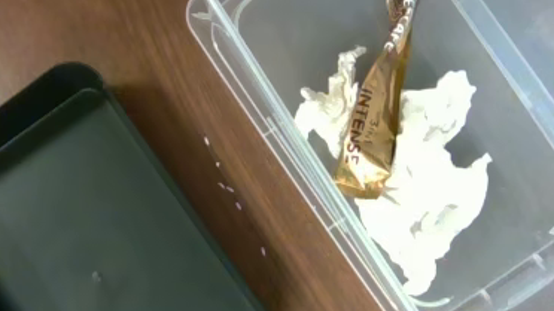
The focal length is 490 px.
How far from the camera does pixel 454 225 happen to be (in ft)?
1.164

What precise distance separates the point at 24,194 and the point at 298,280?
0.723 feet

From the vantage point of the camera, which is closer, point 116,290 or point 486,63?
point 116,290

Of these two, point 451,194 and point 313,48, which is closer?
point 451,194

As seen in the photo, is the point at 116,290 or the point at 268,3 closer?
the point at 116,290

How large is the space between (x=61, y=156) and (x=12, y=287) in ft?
0.354

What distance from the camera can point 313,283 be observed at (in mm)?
365

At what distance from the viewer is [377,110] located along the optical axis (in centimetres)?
34.6

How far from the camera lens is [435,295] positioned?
36.9cm

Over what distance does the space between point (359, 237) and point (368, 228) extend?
38 millimetres

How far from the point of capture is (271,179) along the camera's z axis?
370mm

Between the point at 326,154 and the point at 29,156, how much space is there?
22.8cm

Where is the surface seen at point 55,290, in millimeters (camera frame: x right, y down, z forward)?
(-169, 103, 347)

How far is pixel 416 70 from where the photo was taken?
38.5cm

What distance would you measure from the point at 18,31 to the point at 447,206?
34.9cm

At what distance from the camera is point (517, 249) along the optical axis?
377 millimetres

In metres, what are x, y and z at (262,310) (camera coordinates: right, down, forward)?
(-0.011, 0.114, 0.350)

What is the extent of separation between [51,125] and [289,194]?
0.190 metres

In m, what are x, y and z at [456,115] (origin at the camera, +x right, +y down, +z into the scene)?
(0.127, -0.028, 0.364)

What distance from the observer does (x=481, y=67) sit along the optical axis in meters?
0.388

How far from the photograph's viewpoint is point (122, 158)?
360mm
